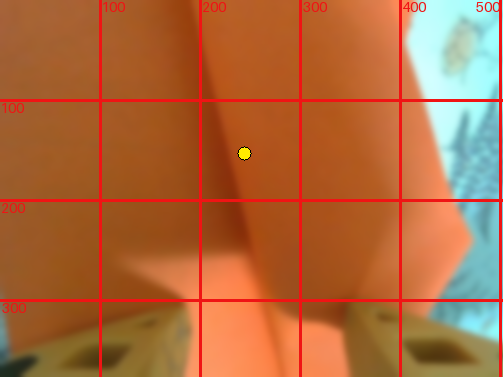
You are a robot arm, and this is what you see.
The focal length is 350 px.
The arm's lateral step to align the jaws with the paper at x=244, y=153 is 5 mm to the left.
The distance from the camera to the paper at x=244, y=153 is 74 mm.
